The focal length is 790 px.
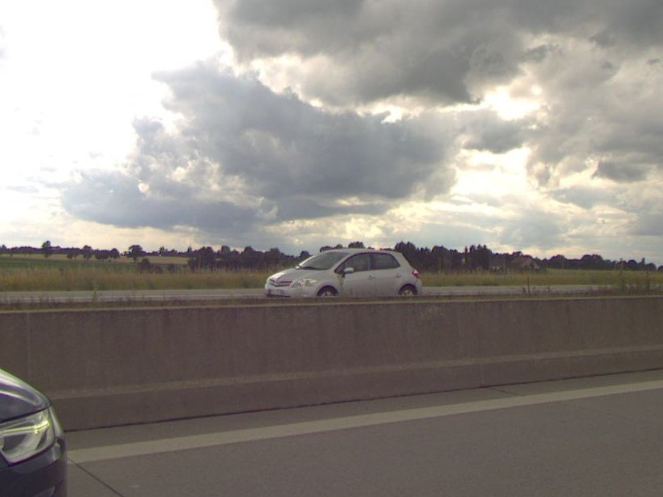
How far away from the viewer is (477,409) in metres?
7.35

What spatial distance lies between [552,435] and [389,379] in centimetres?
194

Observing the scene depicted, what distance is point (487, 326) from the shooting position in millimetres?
9179

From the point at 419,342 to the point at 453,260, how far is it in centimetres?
1362

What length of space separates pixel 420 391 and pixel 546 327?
241 centimetres

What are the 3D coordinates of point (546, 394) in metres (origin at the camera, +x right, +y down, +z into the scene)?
(2.15, 1.40, 8.35)

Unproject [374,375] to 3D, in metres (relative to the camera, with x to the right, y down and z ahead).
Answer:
(0.44, 1.20, 7.99)

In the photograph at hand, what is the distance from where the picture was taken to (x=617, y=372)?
389 inches

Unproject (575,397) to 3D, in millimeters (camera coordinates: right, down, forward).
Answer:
(2379, 1403, 8240)

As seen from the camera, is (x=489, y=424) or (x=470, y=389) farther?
(x=470, y=389)

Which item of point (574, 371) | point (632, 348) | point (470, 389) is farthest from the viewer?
point (632, 348)

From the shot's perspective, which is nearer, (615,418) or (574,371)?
(615,418)

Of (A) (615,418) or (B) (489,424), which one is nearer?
(B) (489,424)

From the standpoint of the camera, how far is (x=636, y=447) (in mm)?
6346

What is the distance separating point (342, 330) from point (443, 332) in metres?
1.38

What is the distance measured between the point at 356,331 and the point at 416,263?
1288cm

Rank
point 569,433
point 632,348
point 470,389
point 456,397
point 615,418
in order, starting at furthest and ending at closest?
point 632,348 > point 470,389 > point 456,397 > point 615,418 > point 569,433

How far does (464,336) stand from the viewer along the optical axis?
29.3ft

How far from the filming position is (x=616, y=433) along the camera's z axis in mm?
6750

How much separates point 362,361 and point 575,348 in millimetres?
3343

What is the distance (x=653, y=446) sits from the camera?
6.42m

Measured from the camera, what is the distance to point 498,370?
30.0 feet

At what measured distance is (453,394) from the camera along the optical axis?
812 cm
